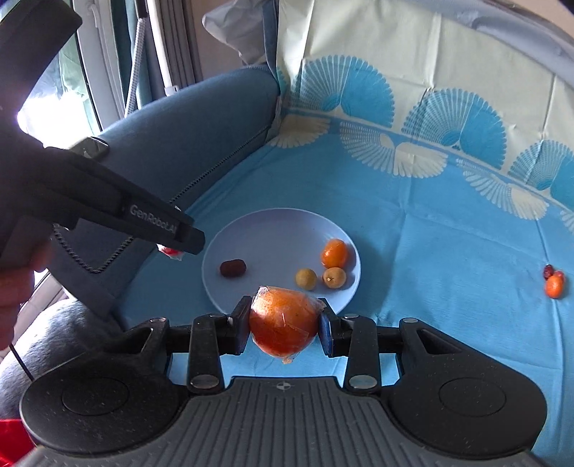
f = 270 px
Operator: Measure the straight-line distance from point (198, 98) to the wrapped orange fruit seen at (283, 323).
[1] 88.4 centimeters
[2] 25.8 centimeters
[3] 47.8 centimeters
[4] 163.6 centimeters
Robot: 3
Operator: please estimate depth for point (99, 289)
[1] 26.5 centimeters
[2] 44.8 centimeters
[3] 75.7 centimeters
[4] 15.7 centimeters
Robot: 1
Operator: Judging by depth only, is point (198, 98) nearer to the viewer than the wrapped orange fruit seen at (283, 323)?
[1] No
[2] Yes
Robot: 1
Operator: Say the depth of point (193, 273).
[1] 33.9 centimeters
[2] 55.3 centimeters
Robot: 1
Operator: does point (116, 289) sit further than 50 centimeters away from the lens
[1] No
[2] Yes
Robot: 1
